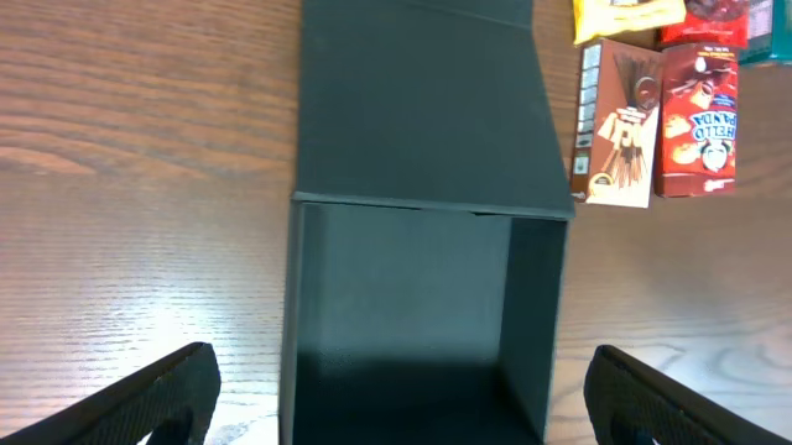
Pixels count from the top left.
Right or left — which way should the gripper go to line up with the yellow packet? right
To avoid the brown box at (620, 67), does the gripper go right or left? left
